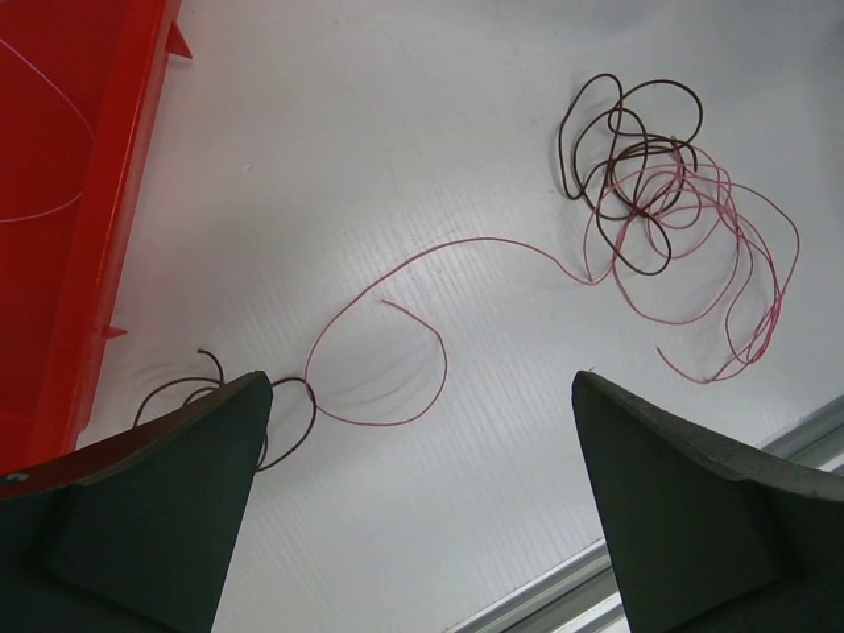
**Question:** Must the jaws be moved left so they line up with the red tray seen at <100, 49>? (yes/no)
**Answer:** yes

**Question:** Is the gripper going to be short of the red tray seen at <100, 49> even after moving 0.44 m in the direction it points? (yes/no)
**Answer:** no

